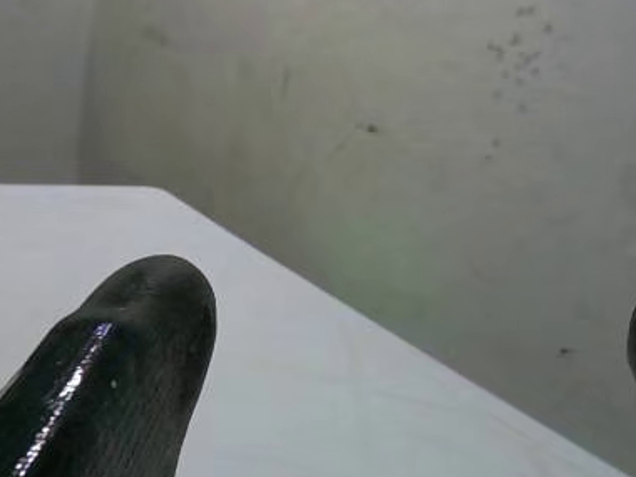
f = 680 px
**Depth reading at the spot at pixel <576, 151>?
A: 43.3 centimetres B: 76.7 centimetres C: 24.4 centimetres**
B

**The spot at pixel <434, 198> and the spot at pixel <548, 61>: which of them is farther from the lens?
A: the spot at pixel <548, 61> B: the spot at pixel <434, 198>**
B

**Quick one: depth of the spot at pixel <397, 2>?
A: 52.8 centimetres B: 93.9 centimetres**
B

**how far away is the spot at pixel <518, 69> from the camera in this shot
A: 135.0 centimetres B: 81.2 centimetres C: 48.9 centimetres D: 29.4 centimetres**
B

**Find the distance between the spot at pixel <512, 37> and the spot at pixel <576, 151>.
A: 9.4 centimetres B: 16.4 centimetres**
B

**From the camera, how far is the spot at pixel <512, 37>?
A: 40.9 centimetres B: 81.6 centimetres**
B

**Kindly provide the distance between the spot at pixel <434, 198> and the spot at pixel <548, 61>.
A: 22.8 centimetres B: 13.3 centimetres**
A

